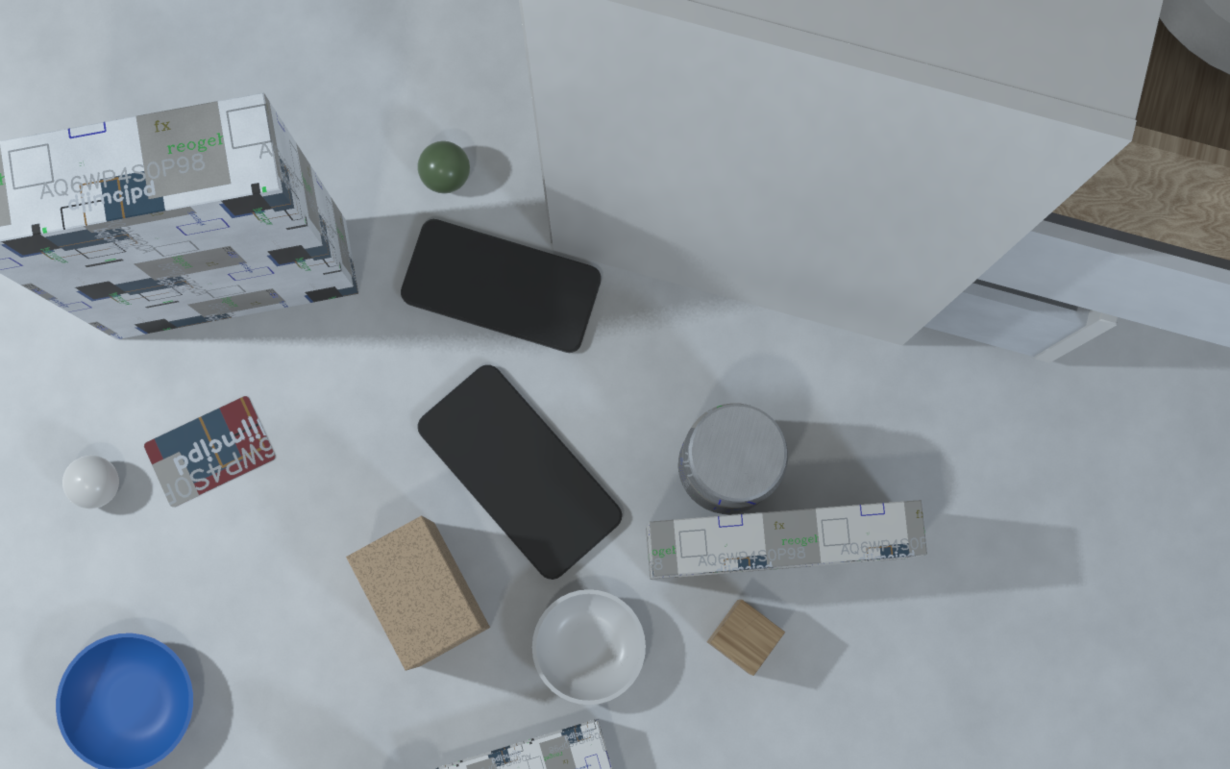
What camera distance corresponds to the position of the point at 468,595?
3.535 ft

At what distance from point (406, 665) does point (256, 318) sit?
30.1 centimetres

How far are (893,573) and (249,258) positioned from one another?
1.702 feet

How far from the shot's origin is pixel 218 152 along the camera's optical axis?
2.872 feet

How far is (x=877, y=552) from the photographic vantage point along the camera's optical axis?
1.045 metres

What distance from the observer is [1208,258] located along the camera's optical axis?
986 mm

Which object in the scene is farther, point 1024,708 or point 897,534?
point 1024,708

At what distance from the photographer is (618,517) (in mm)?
1126

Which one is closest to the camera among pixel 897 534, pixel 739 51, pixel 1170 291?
pixel 739 51

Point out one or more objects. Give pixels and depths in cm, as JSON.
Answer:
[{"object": "bowl", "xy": [588, 647], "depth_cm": 111.5}, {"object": "phone", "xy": [501, 285], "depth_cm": 115.1}]

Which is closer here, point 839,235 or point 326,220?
point 839,235

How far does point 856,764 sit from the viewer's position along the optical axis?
3.636 ft

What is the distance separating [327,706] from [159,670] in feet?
0.413

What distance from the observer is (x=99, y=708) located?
1.105m

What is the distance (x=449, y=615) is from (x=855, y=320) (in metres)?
0.366

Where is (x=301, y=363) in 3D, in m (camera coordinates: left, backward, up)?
(0.238, -1.149, 0.016)

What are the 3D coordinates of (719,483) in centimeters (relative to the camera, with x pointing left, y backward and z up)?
(-7.2, -104.1, -6.8)

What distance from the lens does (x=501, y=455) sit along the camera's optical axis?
113.2 cm
